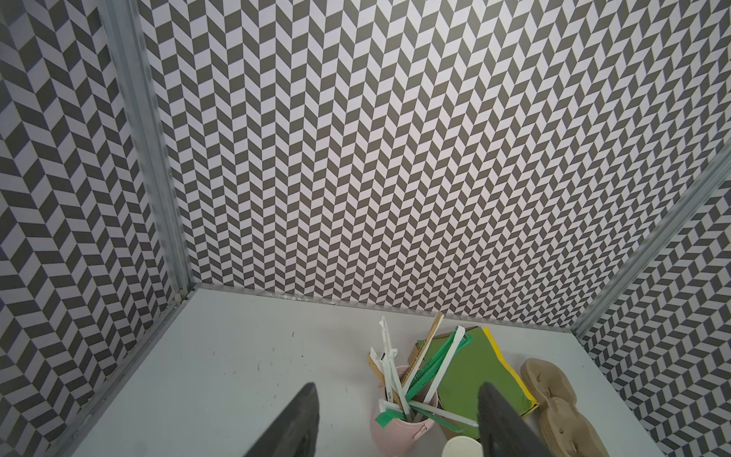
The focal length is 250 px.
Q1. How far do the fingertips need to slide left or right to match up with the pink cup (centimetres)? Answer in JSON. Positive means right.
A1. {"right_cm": 1.0}

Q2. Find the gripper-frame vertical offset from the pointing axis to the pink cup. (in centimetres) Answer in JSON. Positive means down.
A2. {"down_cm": 36.4}

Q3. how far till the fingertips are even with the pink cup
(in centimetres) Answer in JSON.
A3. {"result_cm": 17.5}

